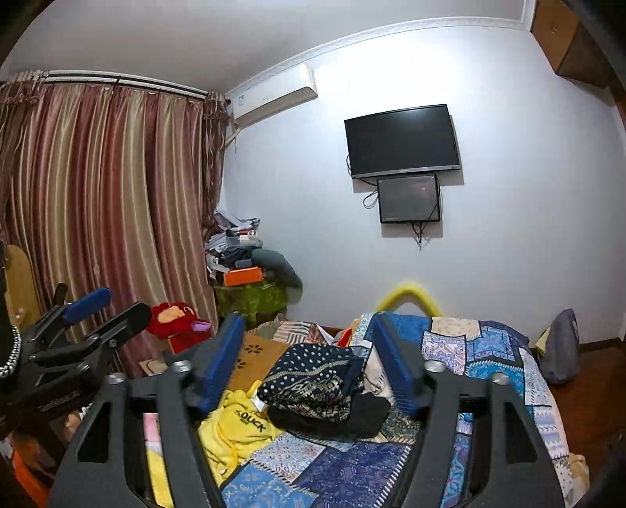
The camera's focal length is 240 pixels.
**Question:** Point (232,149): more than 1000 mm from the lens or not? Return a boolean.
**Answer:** true

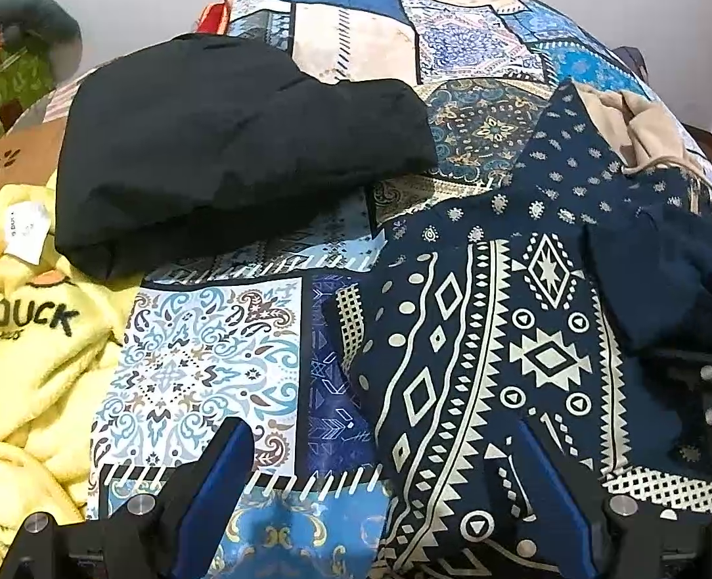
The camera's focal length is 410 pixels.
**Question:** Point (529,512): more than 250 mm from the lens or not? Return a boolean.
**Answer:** false

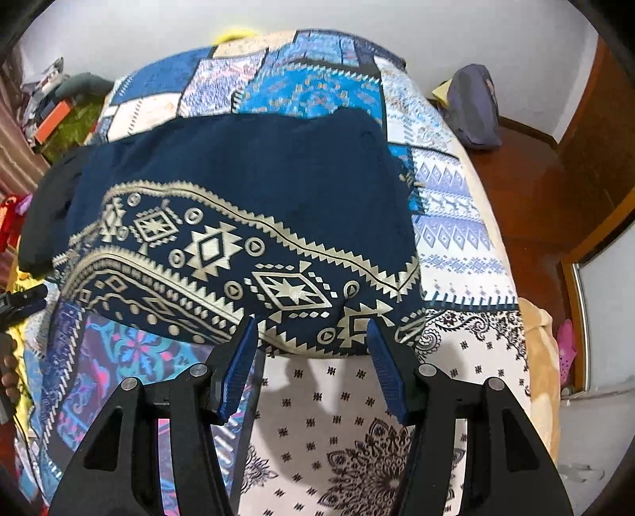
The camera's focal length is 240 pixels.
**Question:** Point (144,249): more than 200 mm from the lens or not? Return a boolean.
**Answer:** false

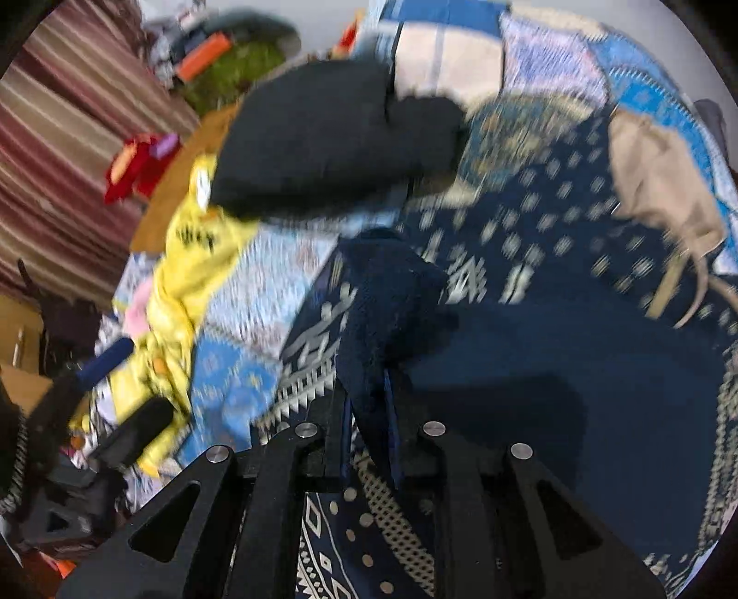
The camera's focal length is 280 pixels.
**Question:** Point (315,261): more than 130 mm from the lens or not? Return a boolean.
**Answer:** true

